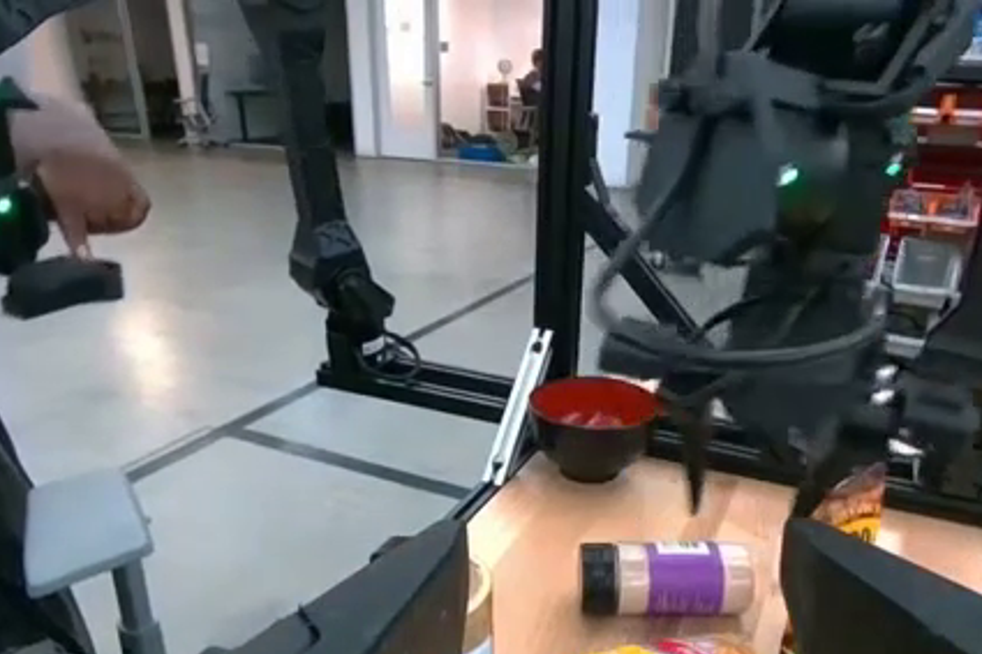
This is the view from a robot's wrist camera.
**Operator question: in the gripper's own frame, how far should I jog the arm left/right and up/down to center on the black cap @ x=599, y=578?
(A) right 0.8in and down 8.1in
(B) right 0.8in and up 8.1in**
A

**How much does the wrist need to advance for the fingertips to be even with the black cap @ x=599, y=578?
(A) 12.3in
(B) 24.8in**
A

